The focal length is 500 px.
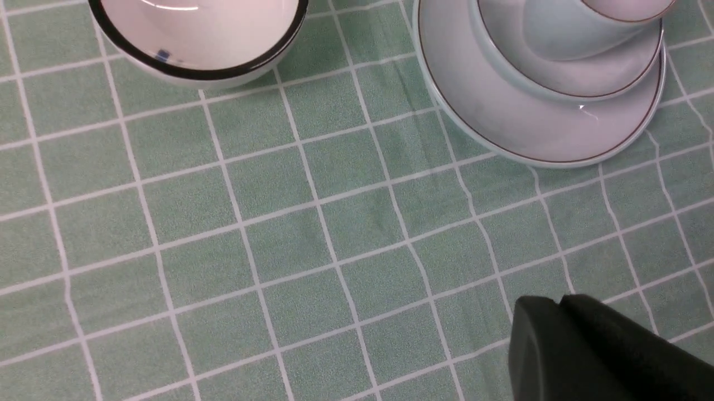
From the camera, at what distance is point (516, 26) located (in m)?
0.336

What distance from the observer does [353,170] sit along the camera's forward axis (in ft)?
1.051

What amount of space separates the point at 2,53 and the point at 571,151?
0.355m

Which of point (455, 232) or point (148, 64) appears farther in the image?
point (455, 232)

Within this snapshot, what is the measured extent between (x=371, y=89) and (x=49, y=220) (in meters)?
0.206

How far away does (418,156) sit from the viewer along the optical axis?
0.330 metres

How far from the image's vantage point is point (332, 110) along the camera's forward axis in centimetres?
32.5

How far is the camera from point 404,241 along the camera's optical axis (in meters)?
0.318

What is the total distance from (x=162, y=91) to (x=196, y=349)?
0.506 feet

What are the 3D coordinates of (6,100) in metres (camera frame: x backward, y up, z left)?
(-0.288, 0.061, 0.201)

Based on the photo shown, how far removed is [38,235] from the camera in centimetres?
27.9

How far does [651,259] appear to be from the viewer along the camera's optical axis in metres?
0.351

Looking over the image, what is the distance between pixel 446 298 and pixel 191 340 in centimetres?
15.4

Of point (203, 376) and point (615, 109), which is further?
point (615, 109)

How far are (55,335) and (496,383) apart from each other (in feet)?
0.836

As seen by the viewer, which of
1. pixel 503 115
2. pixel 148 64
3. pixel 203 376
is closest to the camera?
pixel 148 64

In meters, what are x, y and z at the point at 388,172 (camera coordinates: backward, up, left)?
(-0.324, 0.022, -0.019)

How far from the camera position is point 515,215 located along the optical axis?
1.102 ft

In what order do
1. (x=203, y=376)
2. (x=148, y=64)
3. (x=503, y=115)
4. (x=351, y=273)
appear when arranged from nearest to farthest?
(x=148, y=64) < (x=203, y=376) < (x=351, y=273) < (x=503, y=115)

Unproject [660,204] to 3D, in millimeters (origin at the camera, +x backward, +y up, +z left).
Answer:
(-360, 2, -215)

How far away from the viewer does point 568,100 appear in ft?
0.995

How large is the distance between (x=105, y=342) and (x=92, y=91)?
0.478 ft

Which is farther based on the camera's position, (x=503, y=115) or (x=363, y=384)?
(x=503, y=115)
